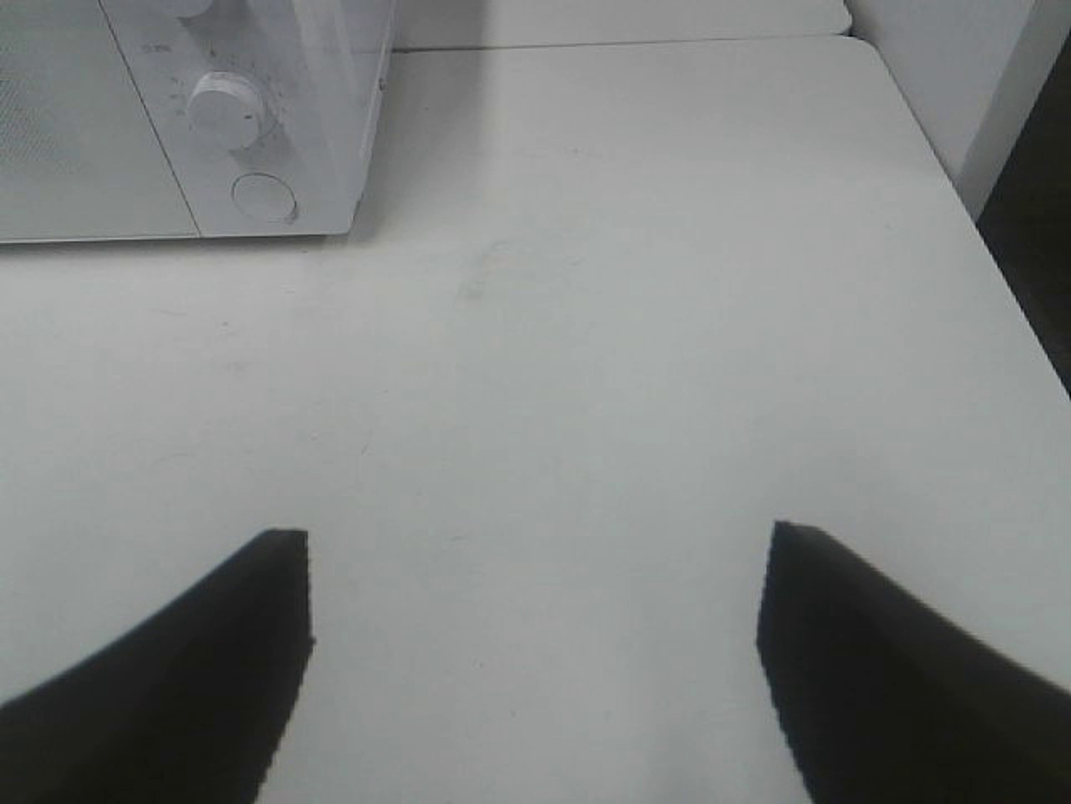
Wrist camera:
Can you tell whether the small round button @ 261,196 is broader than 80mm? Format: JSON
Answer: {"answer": false}
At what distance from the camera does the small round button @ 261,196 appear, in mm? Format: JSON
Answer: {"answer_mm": 493}
